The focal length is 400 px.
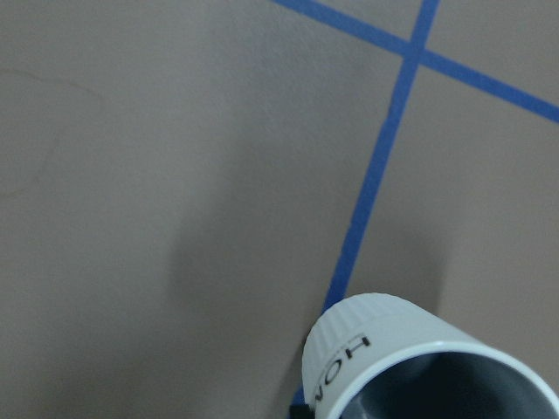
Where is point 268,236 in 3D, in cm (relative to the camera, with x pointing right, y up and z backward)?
(-0.7, -1.5, -22.3)

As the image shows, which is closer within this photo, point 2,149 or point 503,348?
point 2,149

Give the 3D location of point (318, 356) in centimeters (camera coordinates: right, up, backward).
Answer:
(1.7, -6.6, -18.0)

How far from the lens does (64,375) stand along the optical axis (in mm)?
206

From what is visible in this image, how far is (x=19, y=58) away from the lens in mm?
208

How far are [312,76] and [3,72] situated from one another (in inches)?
6.41

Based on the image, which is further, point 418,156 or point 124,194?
point 418,156

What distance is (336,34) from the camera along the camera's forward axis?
0.764ft

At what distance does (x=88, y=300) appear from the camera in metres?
0.21

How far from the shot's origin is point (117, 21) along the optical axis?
21.6 centimetres

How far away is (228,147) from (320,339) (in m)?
0.11

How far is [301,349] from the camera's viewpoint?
22.3 cm

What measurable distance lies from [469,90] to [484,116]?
0.060ft

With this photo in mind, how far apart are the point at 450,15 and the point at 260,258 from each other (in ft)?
0.61

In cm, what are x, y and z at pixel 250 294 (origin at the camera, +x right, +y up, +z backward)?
(-1.7, -4.7, -22.1)

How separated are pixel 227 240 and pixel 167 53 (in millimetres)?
107

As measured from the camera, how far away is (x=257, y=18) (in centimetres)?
22.7

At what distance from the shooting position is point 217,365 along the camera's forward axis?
0.22 meters

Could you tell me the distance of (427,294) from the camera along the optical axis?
0.23 metres

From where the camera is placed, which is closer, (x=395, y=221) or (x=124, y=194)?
(x=124, y=194)

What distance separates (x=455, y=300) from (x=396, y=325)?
90mm
